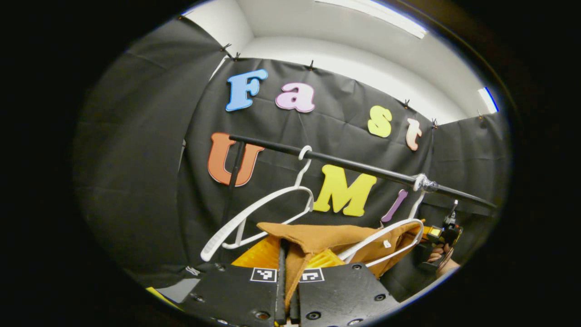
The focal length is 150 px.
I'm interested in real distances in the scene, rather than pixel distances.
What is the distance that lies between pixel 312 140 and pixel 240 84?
19.97 inches

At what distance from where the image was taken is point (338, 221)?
0.658 metres

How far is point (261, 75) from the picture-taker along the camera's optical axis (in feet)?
2.059

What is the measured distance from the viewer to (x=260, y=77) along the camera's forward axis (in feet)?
2.055

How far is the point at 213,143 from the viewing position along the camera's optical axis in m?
0.600

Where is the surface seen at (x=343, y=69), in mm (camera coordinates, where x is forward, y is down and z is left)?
(676, -690, -341)

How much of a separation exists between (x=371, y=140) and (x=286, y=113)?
0.473 m

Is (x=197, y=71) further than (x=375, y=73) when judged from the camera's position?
No

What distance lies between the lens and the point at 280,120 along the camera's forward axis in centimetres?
65.0

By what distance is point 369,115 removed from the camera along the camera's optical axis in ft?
2.192

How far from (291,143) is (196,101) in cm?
56.5

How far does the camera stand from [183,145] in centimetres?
58.1

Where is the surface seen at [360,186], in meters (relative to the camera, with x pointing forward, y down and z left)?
(0.648, 0.119, -0.346)

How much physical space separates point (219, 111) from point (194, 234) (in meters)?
0.789

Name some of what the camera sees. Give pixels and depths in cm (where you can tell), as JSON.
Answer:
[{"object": "black rail", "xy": [345, 161], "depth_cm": 21.1}, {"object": "empty white hanger", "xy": [254, 218]}, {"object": "brown garment", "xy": [327, 241]}]

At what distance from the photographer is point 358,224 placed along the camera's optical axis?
0.665 metres
